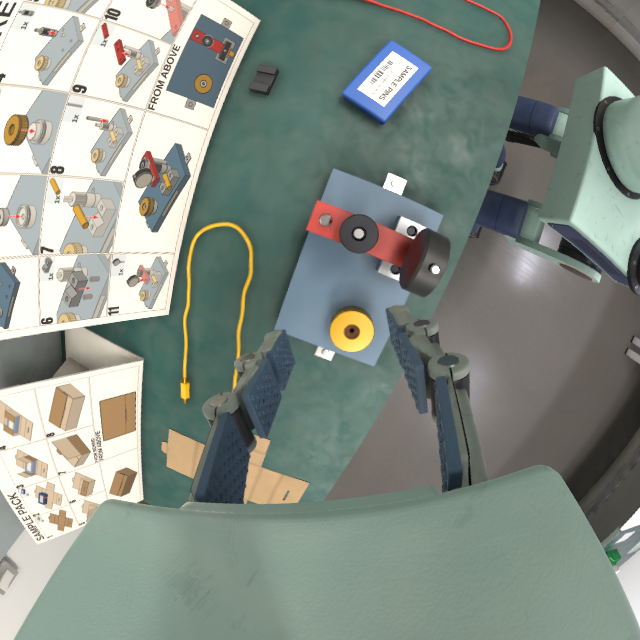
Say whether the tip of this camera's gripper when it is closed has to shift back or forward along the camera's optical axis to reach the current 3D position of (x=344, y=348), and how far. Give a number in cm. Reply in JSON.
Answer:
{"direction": "forward", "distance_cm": 16.3}

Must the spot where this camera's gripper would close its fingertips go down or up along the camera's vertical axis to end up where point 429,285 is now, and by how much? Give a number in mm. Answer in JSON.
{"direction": "up", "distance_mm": 42}

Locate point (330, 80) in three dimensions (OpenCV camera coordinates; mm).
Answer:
(12, -282, 285)

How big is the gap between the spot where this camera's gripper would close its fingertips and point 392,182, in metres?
0.237

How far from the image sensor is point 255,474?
0.487 meters

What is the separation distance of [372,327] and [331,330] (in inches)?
1.72

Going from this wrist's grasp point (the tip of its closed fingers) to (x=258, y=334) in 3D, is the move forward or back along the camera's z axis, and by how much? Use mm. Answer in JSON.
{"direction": "forward", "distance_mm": 228}

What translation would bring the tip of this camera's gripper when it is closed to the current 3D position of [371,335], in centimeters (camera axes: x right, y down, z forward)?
(4.5, -0.1, 15.6)

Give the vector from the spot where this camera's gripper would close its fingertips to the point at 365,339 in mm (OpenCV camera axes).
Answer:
(39, 4, 158)

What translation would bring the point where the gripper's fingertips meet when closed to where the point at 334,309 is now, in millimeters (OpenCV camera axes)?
(7, -29, 186)

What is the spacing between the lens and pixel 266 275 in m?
0.370

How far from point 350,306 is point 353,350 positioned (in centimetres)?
4.8

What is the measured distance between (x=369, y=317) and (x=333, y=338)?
0.147ft

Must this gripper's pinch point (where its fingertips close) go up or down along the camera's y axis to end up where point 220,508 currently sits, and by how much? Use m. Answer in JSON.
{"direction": "down", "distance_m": 0.021}

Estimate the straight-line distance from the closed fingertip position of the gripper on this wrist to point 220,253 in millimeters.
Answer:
258

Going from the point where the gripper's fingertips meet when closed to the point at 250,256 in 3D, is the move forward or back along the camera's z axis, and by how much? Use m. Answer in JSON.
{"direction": "forward", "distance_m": 0.190}

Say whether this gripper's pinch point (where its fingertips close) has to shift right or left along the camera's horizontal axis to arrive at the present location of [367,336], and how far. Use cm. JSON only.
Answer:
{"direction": "right", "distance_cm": 4.1}

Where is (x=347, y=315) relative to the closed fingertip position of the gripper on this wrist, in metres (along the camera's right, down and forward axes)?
(0.019, -0.022, 0.151)

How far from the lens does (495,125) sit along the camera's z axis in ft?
0.928

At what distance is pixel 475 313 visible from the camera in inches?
46.20
